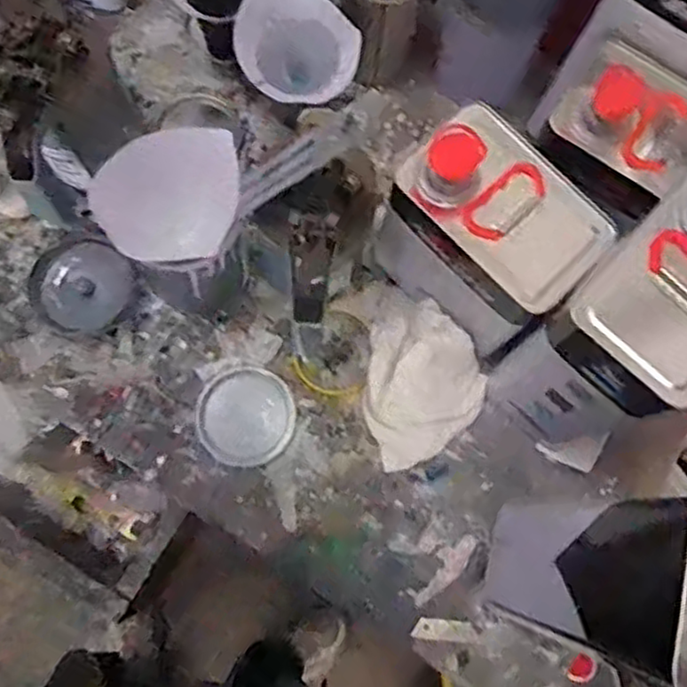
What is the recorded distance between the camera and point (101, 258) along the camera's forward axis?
67.3cm

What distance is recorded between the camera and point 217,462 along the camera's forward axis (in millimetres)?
677

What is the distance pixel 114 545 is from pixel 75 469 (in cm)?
10.2

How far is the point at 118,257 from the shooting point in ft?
2.22

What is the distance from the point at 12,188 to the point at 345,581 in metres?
0.51

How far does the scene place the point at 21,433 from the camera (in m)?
0.84

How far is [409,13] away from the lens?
701 millimetres

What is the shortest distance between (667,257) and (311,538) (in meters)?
0.40

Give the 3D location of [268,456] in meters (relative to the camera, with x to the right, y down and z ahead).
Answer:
(-0.073, 0.109, 0.680)

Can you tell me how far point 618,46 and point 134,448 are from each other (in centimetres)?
56.4

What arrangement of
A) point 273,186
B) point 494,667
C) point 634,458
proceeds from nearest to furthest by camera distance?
point 273,186 < point 494,667 < point 634,458

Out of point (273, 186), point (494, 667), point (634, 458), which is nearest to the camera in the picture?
point (273, 186)

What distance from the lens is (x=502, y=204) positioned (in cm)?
55.9

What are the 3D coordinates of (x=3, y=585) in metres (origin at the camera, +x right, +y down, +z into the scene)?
(-0.662, 0.472, 1.373)

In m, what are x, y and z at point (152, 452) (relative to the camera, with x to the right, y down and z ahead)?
(-0.186, 0.106, 0.683)

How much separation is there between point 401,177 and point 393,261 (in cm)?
13.5

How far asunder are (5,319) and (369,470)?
1.279 feet

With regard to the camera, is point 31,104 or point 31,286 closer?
point 31,104

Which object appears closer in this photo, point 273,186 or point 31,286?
point 273,186

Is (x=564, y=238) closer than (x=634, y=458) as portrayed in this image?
Yes

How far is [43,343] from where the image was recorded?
69.0cm

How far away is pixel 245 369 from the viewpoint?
2.252 feet

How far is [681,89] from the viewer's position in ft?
1.93
